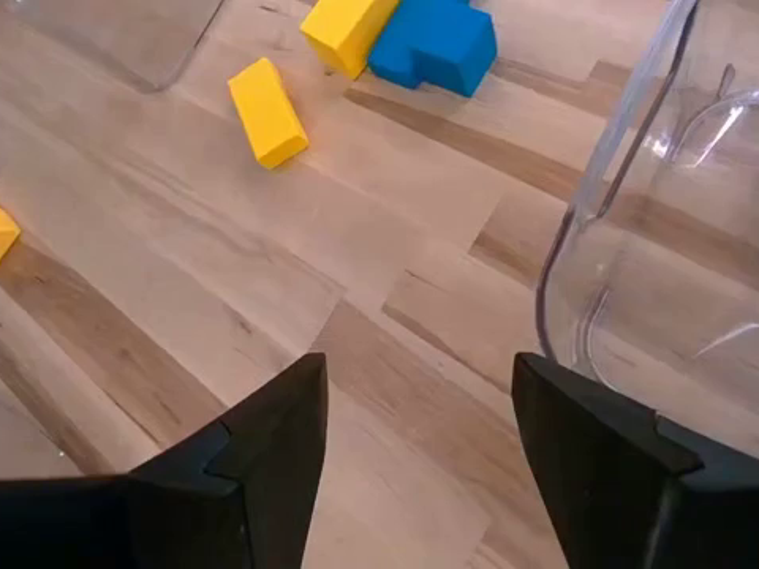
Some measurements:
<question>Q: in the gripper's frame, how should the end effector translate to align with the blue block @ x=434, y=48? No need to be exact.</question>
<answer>2 cm right / 8 cm up.</answer>
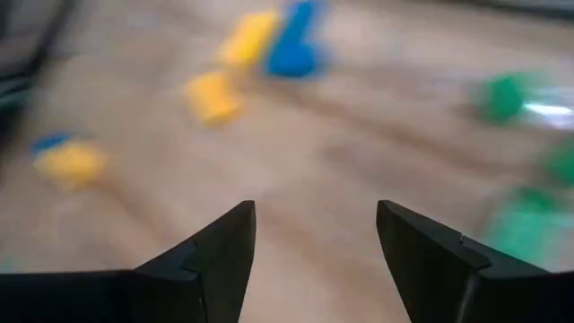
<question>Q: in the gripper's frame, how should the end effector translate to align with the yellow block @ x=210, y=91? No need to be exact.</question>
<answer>11 cm left / 1 cm up.</answer>
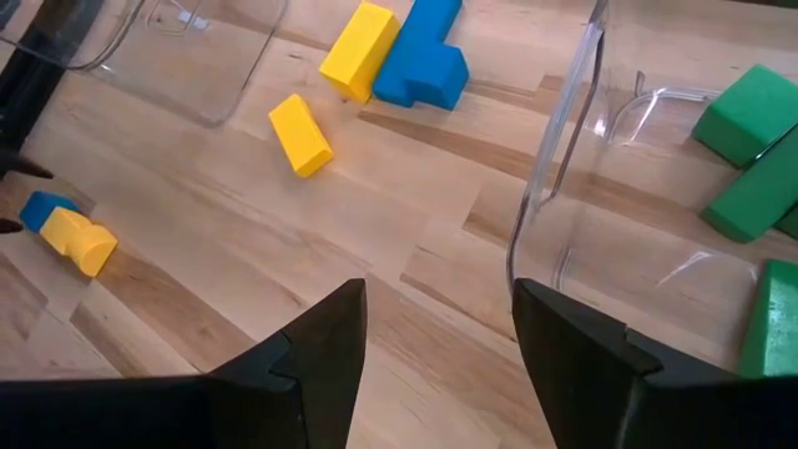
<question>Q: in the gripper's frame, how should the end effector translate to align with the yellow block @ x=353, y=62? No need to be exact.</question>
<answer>5 cm left / 6 cm up.</answer>
